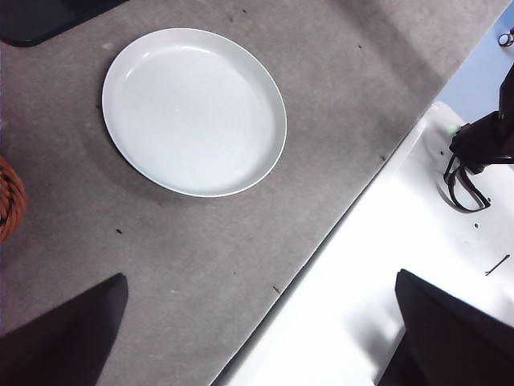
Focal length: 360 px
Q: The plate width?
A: Around 18.9 centimetres.
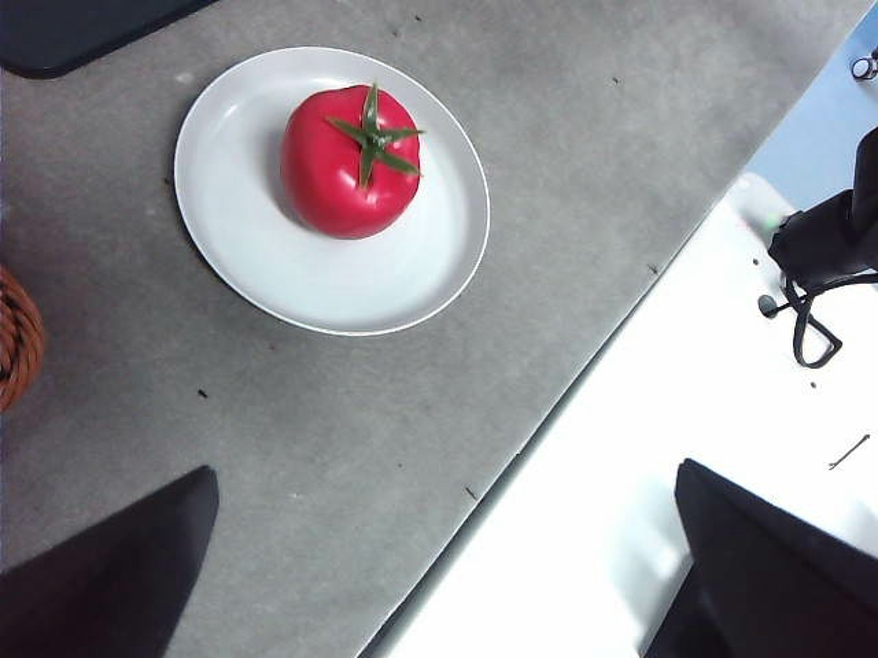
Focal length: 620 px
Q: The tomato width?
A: Around 7.3 centimetres.
